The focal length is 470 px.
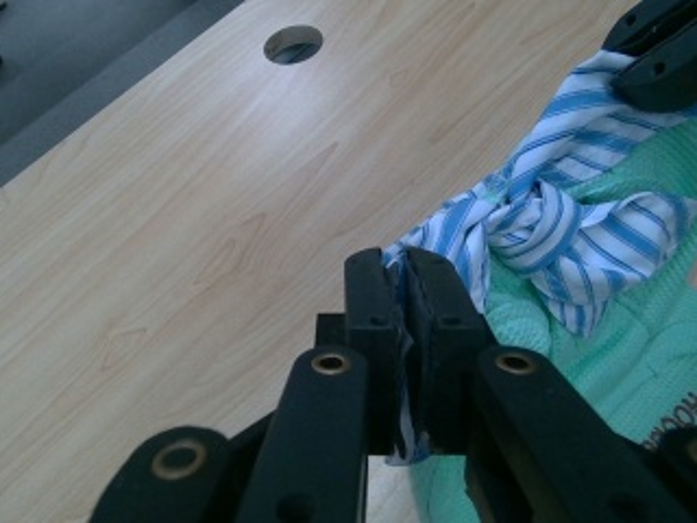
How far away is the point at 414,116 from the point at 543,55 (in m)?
0.11

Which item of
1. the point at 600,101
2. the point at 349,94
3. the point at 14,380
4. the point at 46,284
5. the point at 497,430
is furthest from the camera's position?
the point at 349,94

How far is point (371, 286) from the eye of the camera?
9.1 centimetres

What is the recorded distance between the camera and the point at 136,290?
286 mm

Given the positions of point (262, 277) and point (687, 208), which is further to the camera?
point (262, 277)

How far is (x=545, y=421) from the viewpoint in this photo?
0.188 feet

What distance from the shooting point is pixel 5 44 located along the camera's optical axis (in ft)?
4.57

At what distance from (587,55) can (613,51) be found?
0.25 meters

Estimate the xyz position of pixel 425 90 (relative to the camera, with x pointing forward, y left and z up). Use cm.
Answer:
(33.5, -5.5, 12.1)

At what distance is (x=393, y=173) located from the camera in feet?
0.99

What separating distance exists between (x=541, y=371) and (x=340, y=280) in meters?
0.21

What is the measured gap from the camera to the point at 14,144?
46.05 inches

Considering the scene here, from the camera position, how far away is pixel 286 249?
0.29 metres

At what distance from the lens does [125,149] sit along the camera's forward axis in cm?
34.8

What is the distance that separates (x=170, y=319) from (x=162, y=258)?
44mm

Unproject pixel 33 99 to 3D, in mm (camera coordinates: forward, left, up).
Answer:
(1246, 841, 434)

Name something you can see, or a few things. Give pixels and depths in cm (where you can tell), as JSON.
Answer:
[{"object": "knot", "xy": [523, 219], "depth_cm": 10.8}, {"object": "green mesh", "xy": [669, 327]}]

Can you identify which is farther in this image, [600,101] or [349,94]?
[349,94]
